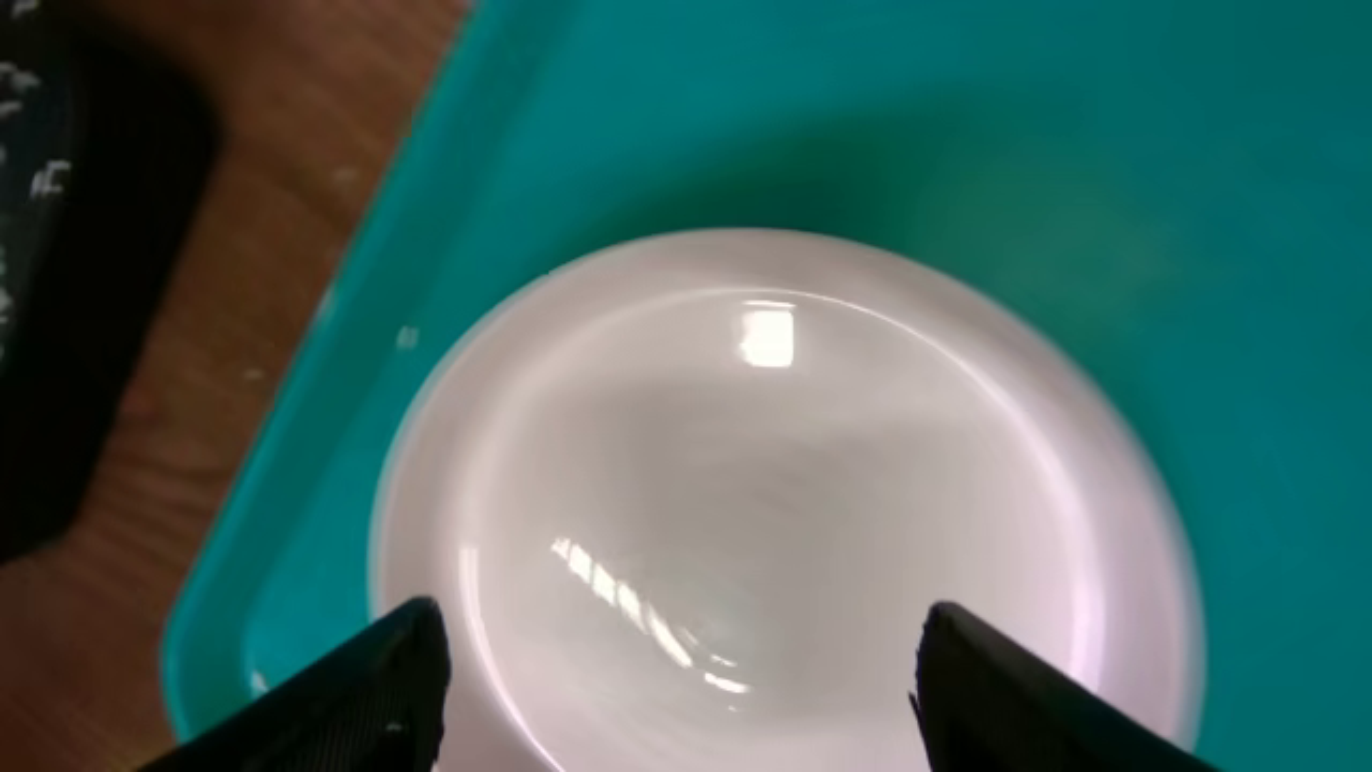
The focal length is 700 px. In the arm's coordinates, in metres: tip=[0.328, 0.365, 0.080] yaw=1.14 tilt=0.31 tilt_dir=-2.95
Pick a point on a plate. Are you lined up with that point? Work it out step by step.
Plate: at (751, 447)
Spot straight below the gripper: (740, 468)
Offset right in the picture ~ 0.003 m
Offset up in the picture ~ 0.006 m
Picture right, in the arm's axes = (cos(yaw), sin(yaw)) = (cos(1.14), sin(1.14)) = (0.418, 0.909)
Picture up, in the arm's axes = (-sin(yaw), cos(yaw)) = (-0.909, 0.418)
Move = offset right * picture right + offset up * picture up = 0.003 * (0.418, 0.909) + 0.006 * (-0.909, 0.418) = (-0.004, 0.005) m
New position = tip + move = (0.328, 0.365) + (-0.004, 0.005) = (0.324, 0.370) m
Distance to move = sqrt((-0.004)**2 + 0.005**2) = 0.006 m
Lined up (within 0.02 m)? 0.006 < 0.02, so yes
